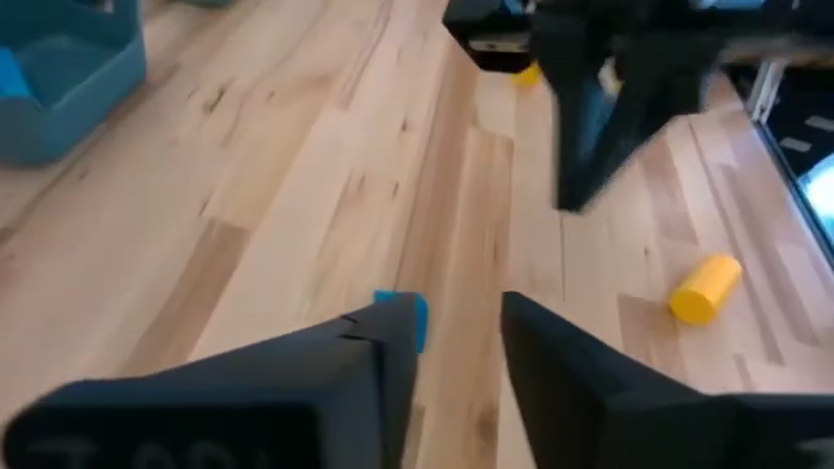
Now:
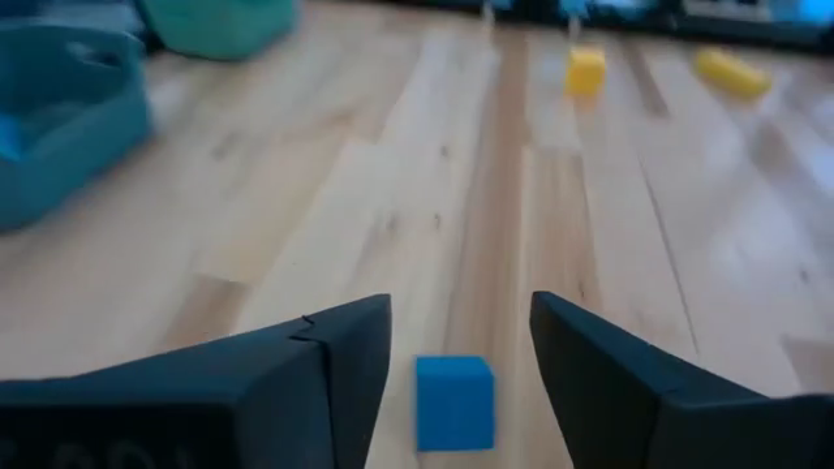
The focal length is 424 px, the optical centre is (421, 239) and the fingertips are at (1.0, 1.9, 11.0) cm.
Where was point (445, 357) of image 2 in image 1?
[395, 292]
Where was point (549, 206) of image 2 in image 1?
[482, 182]
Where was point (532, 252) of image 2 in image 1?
[465, 219]
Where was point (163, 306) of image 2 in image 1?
[180, 245]
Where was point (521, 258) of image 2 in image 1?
[457, 223]
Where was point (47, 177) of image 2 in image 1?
[72, 123]
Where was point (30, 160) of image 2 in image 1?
[55, 109]
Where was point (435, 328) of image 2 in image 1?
[390, 271]
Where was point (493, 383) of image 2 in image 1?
[427, 314]
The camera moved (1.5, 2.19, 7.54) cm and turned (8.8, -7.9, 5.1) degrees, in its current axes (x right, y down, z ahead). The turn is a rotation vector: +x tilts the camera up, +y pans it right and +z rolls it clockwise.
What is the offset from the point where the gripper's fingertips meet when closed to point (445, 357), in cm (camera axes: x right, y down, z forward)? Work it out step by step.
Match in image 1: (395, 292)
Lens distortion: small
With the camera's turn undone = (395, 292) rotated by (-8.8, 7.9, -5.1) degrees = (462, 360)
Parallax in x = 462 − 445 = 17 px
Pixels from centre = 462 − 421 = 41 px
Depth = (focal length × move right − pixels from centre × move ahead) / parallax = (424 × 1.5 − 41 × 7.54) / 17 = (636 − 309.14) / 17 = 326.86 / 17 = 19.2 cm
Right of the camera = (x − centre x) × depth / focal length = (445 − 421) × 19.2 / 424 = 1.1 cm
Down from the camera = (y − centre y) × depth / focal length = (357 − 239) × 19.2 / 424 = 5.3 cm
From the fingertips = (right, down, depth) − fingertips = (1.1, 5.3, 19.2) − (1.0, 1.9, 11.0) = (0.1, 3.4, 8.2) cm
If I closed now, would that point be between the fingertips? no
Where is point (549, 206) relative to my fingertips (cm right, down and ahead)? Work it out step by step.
Match in image 1: (482, 182)
Lens distortion: small
With the camera's turn undone = (482, 182) rotated by (-8.8, 7.9, -5.1) degrees = (540, 239)
Parallax in y = 239 − 206 = 33 px
Pixels from centre = 239 − 239 = 0 px
Depth = (focal length × move down − pixels from centre × move ahead) / parallax = (424 × 2.19 − 0 × 7.54) / 33 = (928.56 − 0) / 33 = 928.56 / 33 = 28.1 cm
Right of the camera = (x − centre x) × depth / focal length = (549 − 421) × 28.1 / 424 = 8.5 cm
Down from the camera = (y − centre y) × depth / focal length = (206 − 239) × 28.1 / 424 = -2.2 cm
From the fingertips = (right, down, depth) − fingertips = (8.5, -2.2, 28.1) − (1.0, 1.9, 11.0) = (7.5, -4.1, 17.1) cm
If I closed now, would that point be between the fingertips? no
